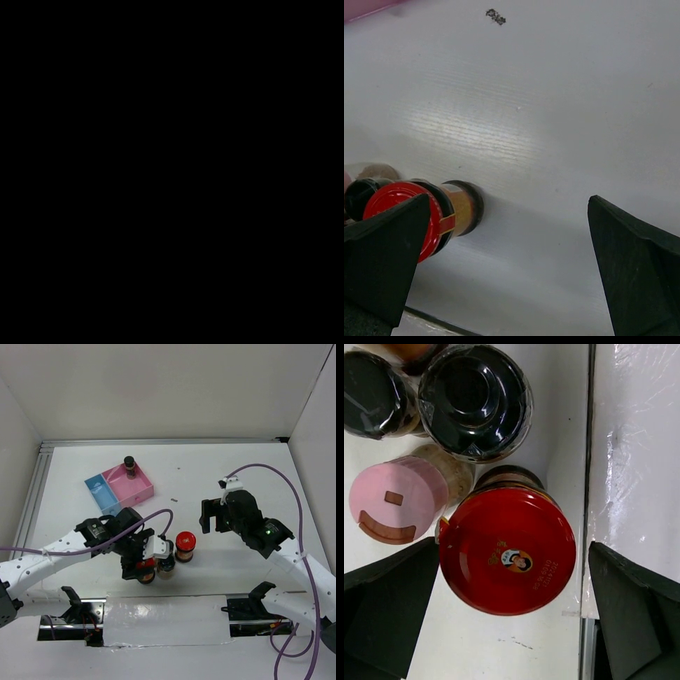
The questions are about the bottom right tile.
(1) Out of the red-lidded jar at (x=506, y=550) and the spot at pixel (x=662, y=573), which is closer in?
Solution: The red-lidded jar at (x=506, y=550)
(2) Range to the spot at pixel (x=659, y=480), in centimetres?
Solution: 25.4 centimetres
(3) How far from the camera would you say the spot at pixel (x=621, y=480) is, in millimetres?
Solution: 253 millimetres
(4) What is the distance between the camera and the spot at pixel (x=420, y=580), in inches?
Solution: 5.0 inches
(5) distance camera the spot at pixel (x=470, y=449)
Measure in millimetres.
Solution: 142 millimetres
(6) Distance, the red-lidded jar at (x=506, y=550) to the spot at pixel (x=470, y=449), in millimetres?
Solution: 55 millimetres
